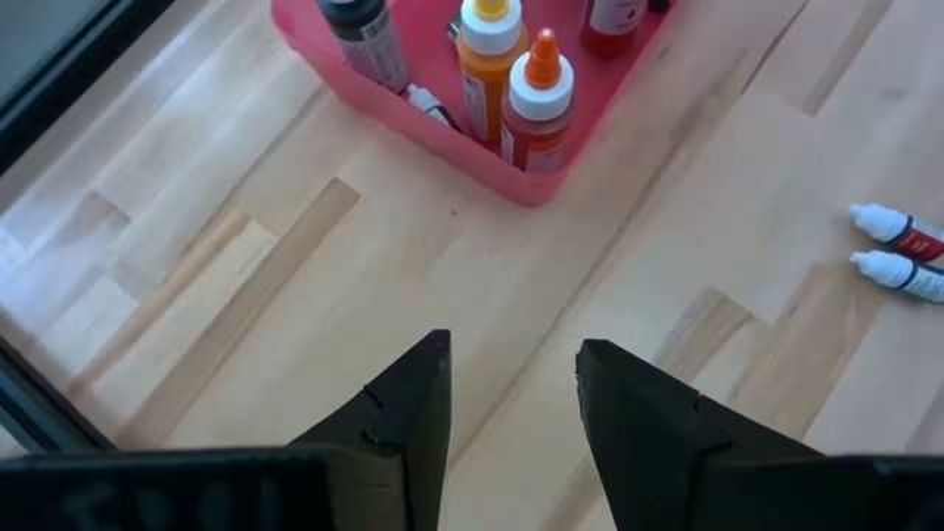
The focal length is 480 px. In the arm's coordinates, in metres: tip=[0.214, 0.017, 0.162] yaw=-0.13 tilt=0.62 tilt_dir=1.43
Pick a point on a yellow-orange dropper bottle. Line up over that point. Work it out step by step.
Yellow-orange dropper bottle: pixel (493, 34)
Going straight down, the gripper lands at: (492, 382)
Offset right in the picture: about -0.003 m
Offset up in the picture: about 0.144 m
Picture right, in the arm's axes = (cos(yaw), sin(yaw)) = (cos(-0.13), sin(-0.13)) = (0.992, -0.130)
Picture up, in the arm's axes = (-sin(yaw), cos(yaw)) = (0.130, 0.992)
Move = offset right * picture right + offset up * picture up = -0.003 * (0.992, -0.130) + 0.144 * (0.130, 0.992) = (0.016, 0.143) m
Target = tip + move = (0.214, 0.017) + (0.016, 0.143) = (0.230, 0.160) m
Length of the move = sqrt(0.016^2 + 0.143^2) = 0.144 m
Lined up to begin with (within 0.02 m)? 0.144 >= 0.02, so no
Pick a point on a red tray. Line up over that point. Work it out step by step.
Red tray: pixel (519, 185)
Going straight down, the gripper lands at: (492, 382)
Offset right in the picture: about 0.013 m
Offset up in the picture: about 0.099 m
Picture right, in the arm's axes = (cos(yaw), sin(yaw)) = (cos(-0.13), sin(-0.13)) = (0.992, -0.130)
Picture up, in the arm's axes = (-sin(yaw), cos(yaw)) = (0.130, 0.992)
Move = offset right * picture right + offset up * picture up = 0.013 * (0.992, -0.130) + 0.099 * (0.130, 0.992) = (0.026, 0.097) m
Target = tip + move = (0.214, 0.017) + (0.026, 0.097) = (0.240, 0.114) m
Length of the move = sqrt(0.026^2 + 0.097^2) = 0.100 m
Lined up to begin with (within 0.02 m)? 0.100 >= 0.02, so no
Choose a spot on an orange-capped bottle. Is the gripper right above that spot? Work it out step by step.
Orange-capped bottle: pixel (536, 109)
Going straight down, the gripper lands at: (492, 382)
Offset right in the picture: about 0.016 m
Offset up in the picture: about 0.109 m
Picture right, in the arm's axes = (cos(yaw), sin(yaw)) = (cos(-0.13), sin(-0.13)) = (0.992, -0.130)
Picture up, in the arm's axes = (-sin(yaw), cos(yaw)) = (0.130, 0.992)
Move = offset right * picture right + offset up * picture up = 0.016 * (0.992, -0.130) + 0.109 * (0.130, 0.992) = (0.030, 0.106) m
Target = tip + move = (0.214, 0.017) + (0.030, 0.106) = (0.244, 0.123) m
Length of the move = sqrt(0.030^2 + 0.106^2) = 0.110 m
Lined up (within 0.02 m)? 0.110 >= 0.02, so no
